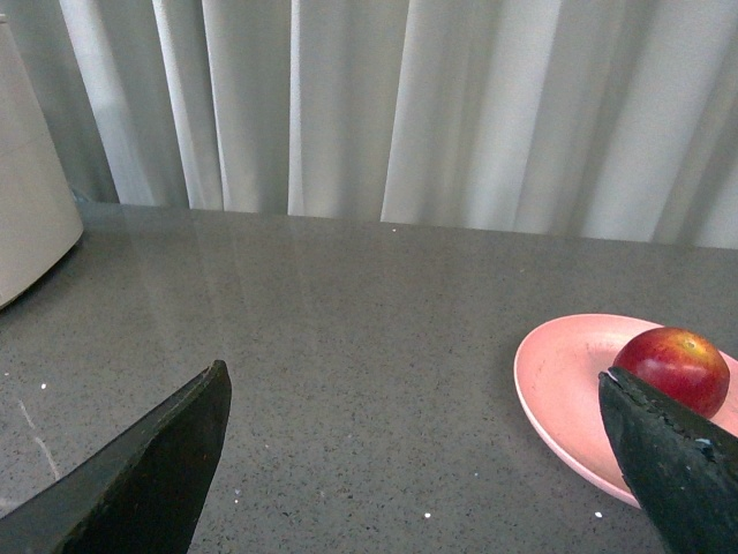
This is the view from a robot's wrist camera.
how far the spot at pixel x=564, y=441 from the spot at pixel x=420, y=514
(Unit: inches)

roughly 5.3 inches

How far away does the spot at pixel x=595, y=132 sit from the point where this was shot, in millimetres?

Approximately 633 millimetres.

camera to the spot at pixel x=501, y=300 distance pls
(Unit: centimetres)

Close to 55.2 centimetres.

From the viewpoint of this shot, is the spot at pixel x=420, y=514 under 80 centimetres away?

yep

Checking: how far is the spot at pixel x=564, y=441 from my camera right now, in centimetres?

The camera is 37.0 centimetres from the spot at pixel x=564, y=441.

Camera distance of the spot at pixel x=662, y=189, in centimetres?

About 63.7 centimetres.

